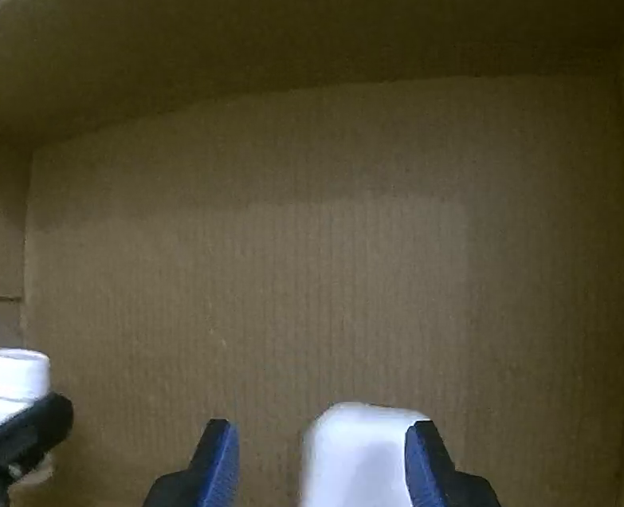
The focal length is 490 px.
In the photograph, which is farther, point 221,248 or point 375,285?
point 221,248

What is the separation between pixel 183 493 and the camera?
8.2 cm

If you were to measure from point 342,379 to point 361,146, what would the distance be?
84 mm

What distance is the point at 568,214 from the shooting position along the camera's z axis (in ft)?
0.498

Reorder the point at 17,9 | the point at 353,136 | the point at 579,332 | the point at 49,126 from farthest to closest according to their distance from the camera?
the point at 49,126
the point at 353,136
the point at 579,332
the point at 17,9

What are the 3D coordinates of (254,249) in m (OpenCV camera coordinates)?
(-0.022, -0.001, 0.186)

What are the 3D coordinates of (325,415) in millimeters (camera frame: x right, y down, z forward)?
(4, 53, 156)

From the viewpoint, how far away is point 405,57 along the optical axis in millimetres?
158

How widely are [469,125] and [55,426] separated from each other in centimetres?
18.3

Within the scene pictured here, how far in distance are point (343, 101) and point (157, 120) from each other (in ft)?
0.275

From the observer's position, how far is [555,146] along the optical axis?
15.5 centimetres

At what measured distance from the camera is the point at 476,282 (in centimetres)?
15.9

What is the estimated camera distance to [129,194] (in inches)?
8.17

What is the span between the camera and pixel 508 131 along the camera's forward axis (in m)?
0.161

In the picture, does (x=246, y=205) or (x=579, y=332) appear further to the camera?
(x=246, y=205)

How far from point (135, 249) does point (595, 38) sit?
0.636 feet

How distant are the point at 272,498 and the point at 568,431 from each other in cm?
11.1

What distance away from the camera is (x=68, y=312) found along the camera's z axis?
212mm

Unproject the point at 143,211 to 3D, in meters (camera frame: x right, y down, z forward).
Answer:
(-0.073, -0.019, 0.204)

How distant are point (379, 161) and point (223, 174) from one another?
6.3cm

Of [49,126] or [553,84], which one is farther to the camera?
[49,126]

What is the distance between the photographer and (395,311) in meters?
0.166

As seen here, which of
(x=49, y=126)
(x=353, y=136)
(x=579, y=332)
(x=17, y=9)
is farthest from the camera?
(x=49, y=126)
